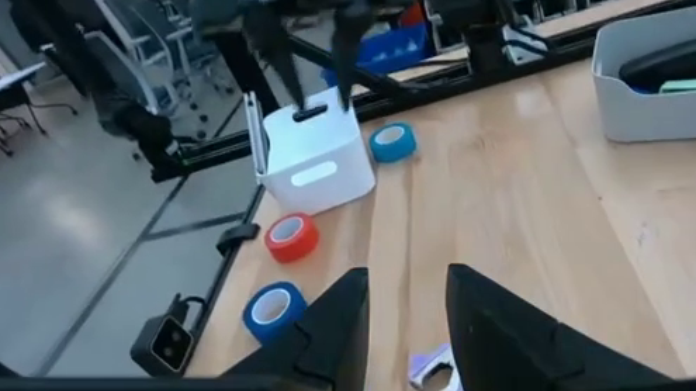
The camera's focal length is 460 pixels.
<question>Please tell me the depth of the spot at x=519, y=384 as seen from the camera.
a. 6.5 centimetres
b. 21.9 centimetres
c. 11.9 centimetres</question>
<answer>a</answer>
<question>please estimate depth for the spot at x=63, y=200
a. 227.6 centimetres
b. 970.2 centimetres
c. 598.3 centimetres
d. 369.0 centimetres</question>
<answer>d</answer>
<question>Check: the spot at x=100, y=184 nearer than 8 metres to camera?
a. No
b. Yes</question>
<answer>b</answer>
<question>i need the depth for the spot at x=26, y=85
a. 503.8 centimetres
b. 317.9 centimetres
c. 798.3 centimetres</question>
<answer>a</answer>
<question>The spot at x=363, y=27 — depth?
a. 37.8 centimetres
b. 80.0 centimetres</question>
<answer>a</answer>
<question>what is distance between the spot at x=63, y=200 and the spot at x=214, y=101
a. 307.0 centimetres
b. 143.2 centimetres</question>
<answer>b</answer>
